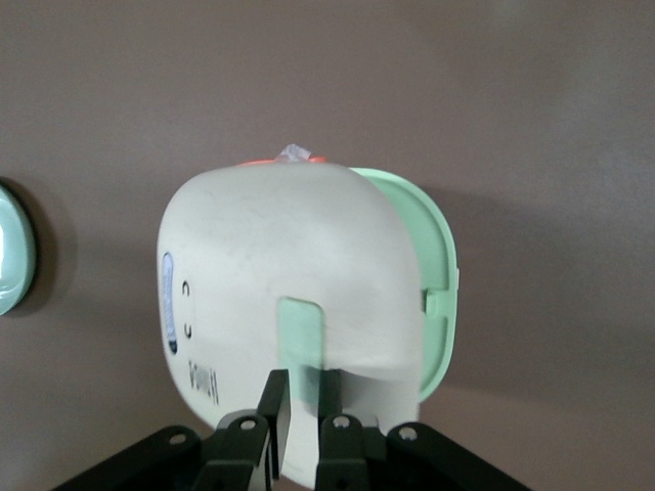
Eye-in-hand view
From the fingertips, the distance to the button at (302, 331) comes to 20 millimeters.
